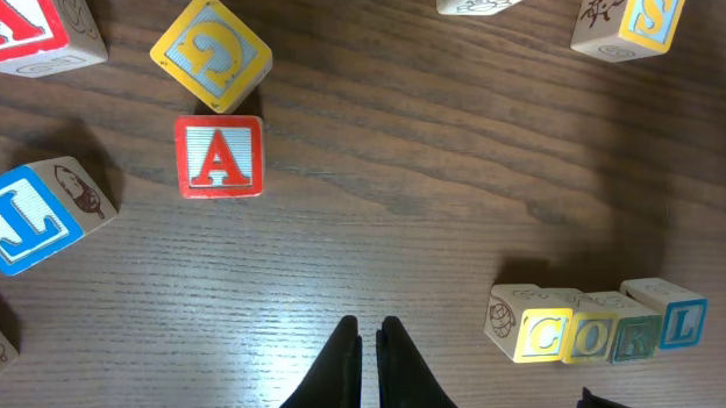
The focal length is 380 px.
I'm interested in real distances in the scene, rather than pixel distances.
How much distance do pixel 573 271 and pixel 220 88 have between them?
0.214 metres

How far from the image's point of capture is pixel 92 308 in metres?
0.169

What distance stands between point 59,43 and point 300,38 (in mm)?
85

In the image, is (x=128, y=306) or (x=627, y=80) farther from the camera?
(x=627, y=80)

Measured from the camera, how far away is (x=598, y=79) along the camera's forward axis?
20.1 cm

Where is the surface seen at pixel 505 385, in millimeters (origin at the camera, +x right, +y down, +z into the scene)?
(88, 112, 232)

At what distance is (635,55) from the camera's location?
0.596 ft

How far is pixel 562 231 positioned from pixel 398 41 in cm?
14.1

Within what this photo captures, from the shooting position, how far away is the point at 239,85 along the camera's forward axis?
0.446ft

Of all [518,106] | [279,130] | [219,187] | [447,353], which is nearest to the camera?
[219,187]

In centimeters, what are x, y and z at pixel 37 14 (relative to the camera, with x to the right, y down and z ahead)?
(-10.2, -5.9, 11.8)

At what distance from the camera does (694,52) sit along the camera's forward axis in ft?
0.690

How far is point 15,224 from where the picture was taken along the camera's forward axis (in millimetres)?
129

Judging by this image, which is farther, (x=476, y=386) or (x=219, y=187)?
(x=476, y=386)

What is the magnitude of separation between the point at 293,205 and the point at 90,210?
0.080 metres

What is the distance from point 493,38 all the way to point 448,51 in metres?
0.025

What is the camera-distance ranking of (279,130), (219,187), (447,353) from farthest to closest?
(447,353), (279,130), (219,187)

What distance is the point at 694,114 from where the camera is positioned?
0.220m

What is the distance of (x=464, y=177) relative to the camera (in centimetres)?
19.6

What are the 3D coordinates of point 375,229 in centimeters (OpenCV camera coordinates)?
(0.6, 1.3, 19.1)

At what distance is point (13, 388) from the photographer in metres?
0.169

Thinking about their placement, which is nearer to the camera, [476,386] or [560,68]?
[560,68]

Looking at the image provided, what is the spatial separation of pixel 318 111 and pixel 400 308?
4.39 inches
